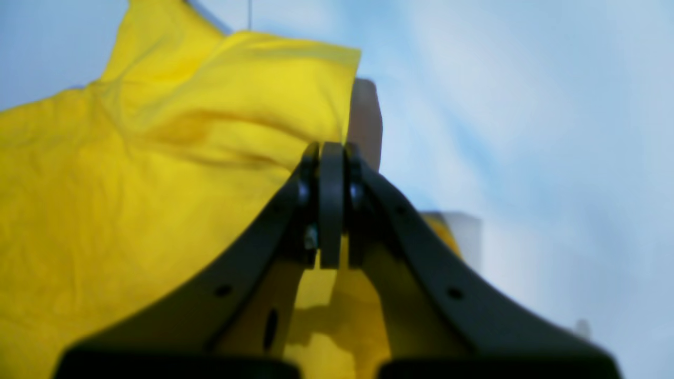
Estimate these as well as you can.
[request] Need to know if the spot at (526,295) is further from the camera than the spot at (220,185).
[reply] nope
[request] The spot at (446,91) — depth? Report lengths in centimeters. Tell me briefly.
[reply] Around 14.7 centimeters.
[request] What is the Euclidean distance between the spot at (446,91) and the spot at (265,161)? Report lengths in centimeters. Tell me briefly.
[reply] Around 10.1 centimeters.
[request] Distance between the spot at (640,175) and the spot at (220,185) please
Report lengths in centimeters. Tell me briefly.
[reply] Around 20.7 centimeters.
[request] Depth estimate for the spot at (623,74), please. Report lengths in centimeters. Answer in a sentence.
[reply] I'd estimate 13.0 centimeters.
[request] What distance separates the spot at (591,182) from the spot at (526,295)? Report lengths in centimeters. Answer in a sentence.
[reply] They're about 6.1 centimeters apart.
[request] Quick one: depth of the spot at (591,182)? Report lengths in centimeters. Answer in a sentence.
[reply] I'd estimate 13.3 centimeters.
[request] How far from the camera would you say the spot at (640,175) is? Report lengths in centimeters. Answer in a sentence.
[reply] I'd say 12.9 centimeters.
